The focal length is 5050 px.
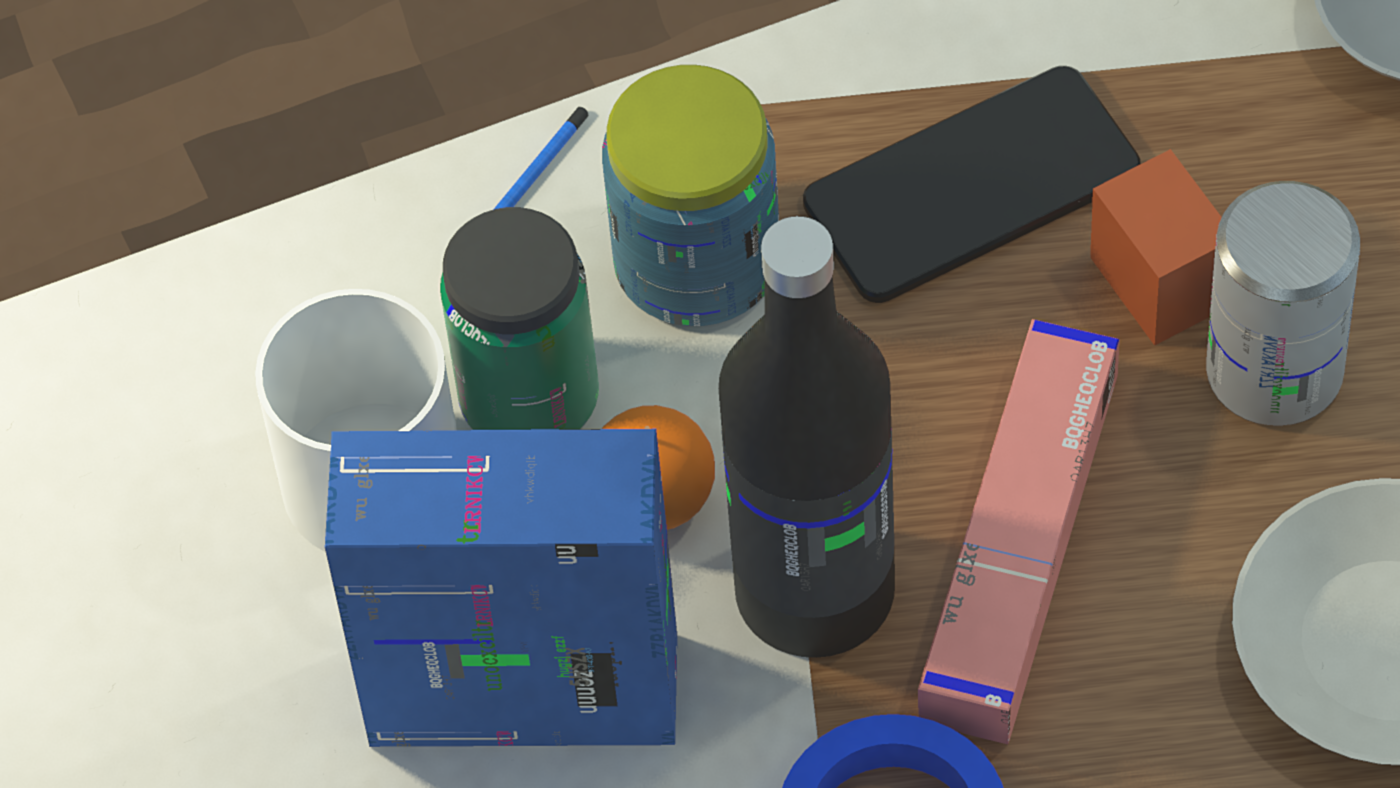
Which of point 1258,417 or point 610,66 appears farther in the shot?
point 610,66

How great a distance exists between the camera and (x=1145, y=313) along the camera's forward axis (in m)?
2.438

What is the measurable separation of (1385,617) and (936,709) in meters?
0.217

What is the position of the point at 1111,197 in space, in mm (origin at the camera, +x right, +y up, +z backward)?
(197, 94, -2419)

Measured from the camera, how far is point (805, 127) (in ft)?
8.274

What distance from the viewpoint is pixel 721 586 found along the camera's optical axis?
2392 mm

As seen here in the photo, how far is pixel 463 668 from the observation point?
7.502 ft

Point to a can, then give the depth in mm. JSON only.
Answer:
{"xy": [1282, 302], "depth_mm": 2321}

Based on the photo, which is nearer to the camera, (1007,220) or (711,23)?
(1007,220)

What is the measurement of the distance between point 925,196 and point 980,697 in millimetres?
293

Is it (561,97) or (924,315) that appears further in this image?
(561,97)

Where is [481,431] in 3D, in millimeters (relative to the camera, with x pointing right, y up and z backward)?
(-96, -16, -2216)

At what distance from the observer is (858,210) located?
2.486 m

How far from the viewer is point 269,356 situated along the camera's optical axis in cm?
235.4

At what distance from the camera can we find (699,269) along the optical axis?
7.919 feet

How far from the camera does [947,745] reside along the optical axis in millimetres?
2317

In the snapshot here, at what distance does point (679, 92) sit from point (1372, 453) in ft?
1.223

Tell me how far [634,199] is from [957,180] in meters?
0.192
